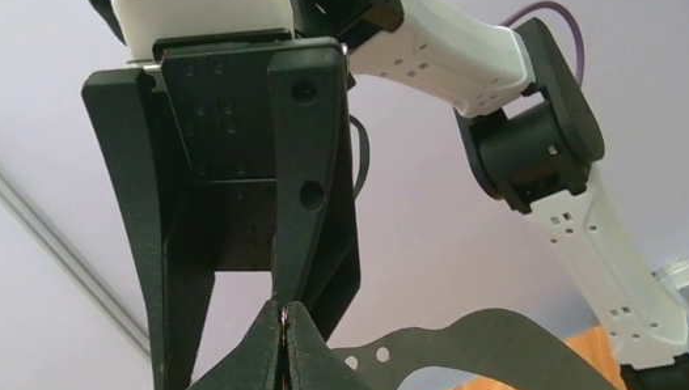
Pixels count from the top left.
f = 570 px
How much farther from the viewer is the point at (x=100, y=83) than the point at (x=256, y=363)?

~3.2 inches

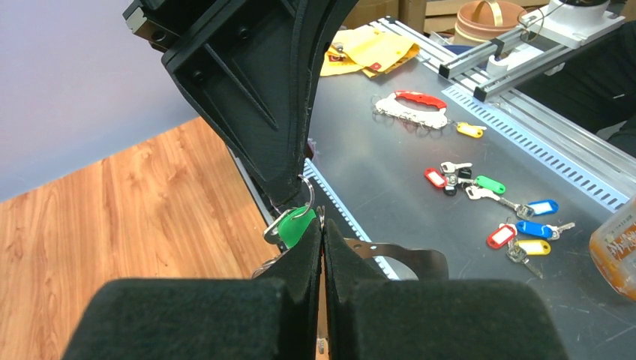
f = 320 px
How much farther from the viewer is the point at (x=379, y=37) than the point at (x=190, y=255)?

~11.2 inches

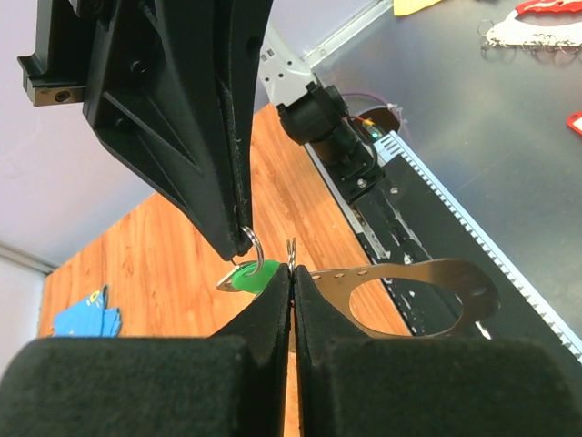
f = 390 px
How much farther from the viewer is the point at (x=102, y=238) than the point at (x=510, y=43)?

~13.7 inches

